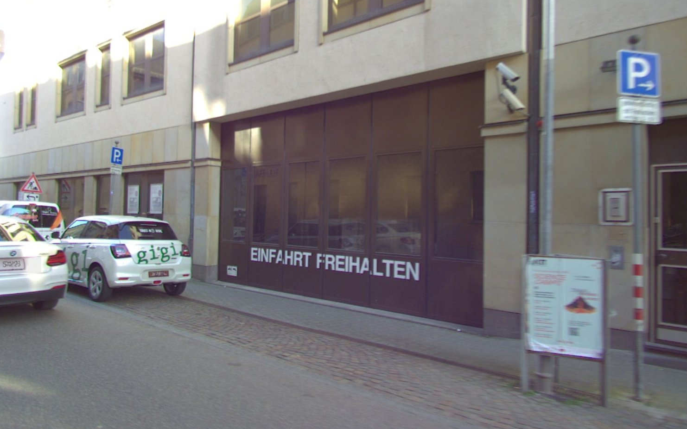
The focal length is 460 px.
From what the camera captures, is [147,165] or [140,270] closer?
[140,270]

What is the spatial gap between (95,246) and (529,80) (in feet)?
24.3

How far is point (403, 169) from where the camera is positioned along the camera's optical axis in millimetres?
8703

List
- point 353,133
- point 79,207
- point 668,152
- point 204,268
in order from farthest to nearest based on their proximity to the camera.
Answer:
point 79,207 → point 204,268 → point 353,133 → point 668,152

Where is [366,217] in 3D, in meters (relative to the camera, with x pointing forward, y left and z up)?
(9.12, -0.44, -0.06)

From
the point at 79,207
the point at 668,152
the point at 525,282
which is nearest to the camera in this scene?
the point at 668,152

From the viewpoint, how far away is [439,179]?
26.9 ft

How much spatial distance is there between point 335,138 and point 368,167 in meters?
1.06

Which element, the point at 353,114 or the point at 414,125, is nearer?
the point at 414,125

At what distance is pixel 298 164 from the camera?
33.2ft

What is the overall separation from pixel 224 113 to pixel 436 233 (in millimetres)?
5984

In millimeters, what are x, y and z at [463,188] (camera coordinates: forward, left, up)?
(7901, -1979, 419)

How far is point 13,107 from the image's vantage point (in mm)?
19316

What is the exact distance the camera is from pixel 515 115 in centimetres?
696

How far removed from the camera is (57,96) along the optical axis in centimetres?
1682

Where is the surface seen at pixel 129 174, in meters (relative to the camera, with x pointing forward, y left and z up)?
(13.99, 6.75, 1.22)

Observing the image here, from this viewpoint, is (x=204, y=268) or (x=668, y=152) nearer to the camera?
(x=668, y=152)

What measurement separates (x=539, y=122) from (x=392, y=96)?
2848 mm

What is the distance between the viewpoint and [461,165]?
8.01 m

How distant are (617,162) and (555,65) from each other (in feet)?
7.58

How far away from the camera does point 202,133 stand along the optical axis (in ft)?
38.7

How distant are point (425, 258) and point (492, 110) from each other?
267cm

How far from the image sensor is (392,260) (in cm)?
870
